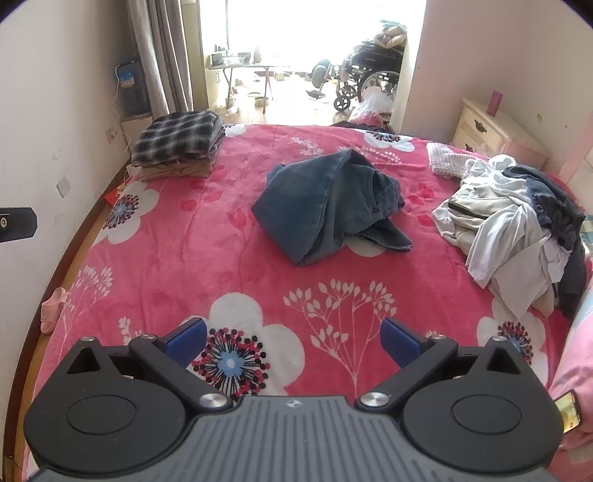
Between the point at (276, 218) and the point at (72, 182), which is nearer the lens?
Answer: point at (276, 218)
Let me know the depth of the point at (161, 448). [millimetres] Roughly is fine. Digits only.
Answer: 40
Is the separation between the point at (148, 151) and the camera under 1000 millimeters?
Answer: yes
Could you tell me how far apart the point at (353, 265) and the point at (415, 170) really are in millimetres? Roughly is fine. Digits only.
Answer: 437
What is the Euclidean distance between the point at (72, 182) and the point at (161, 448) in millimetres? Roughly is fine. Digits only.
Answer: 1649
